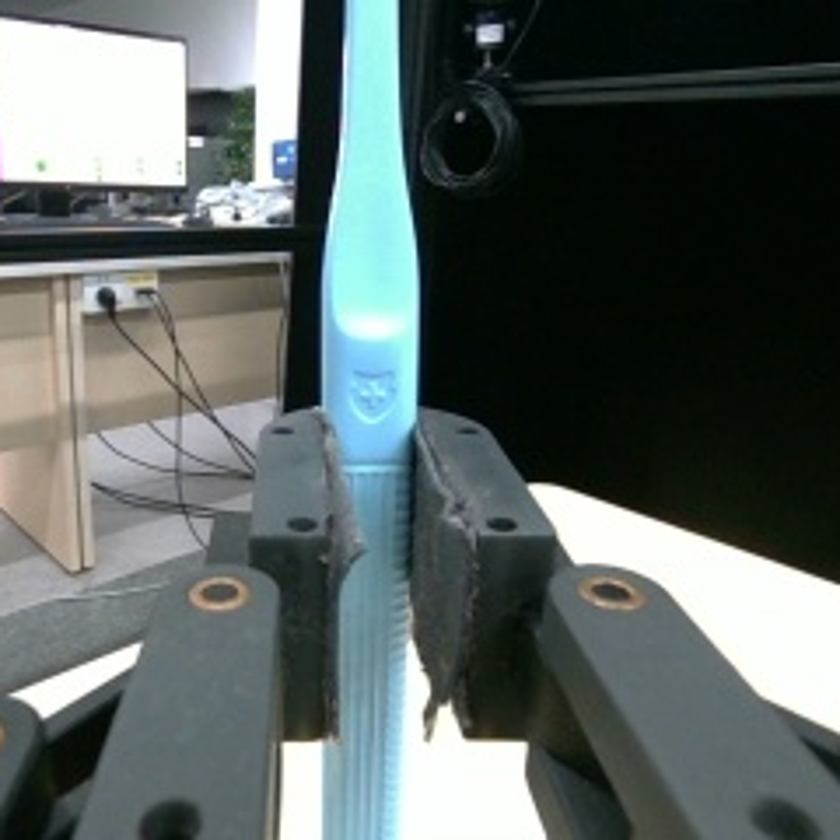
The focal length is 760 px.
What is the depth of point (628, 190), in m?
1.092
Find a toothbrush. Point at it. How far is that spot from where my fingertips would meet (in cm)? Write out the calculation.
Where the fingertips would meet: pixel (373, 471), depth ≈ 11.4 cm
Toothbrush: pixel (372, 299), depth ≈ 9.5 cm
Ahead = object depth - fingertip depth = 9.5 - 11.4 = -1.9 cm
Right of the fingertips ≈ -0.2 cm
Down from the fingertips ≈ -2.3 cm
Distance = √(ahead² + right² + down²) = √((-1.9)² + (-0.2)² + (-2.3)²) = 3.0 cm
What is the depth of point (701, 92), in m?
0.976
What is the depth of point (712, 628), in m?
0.446
